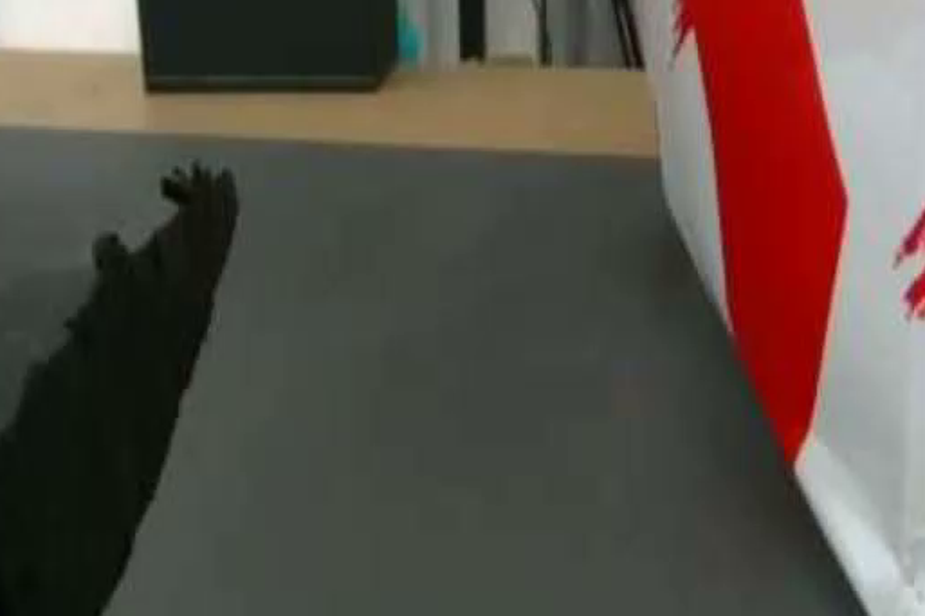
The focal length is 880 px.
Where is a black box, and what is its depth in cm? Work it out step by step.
Position in the image: (246, 9)
Edges: (140, 12), (396, 10)
Size in the image = sqrt((396 - 140)**2 + (12 - 10)**2) = 256 px
Physical size ~ 21.2 cm
Distance = focal length * physical size / size in the image = 880 * 21.2 / 256 = 72.9 cm
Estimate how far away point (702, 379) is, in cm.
34.1
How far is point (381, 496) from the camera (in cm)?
28.3
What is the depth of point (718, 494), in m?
0.282
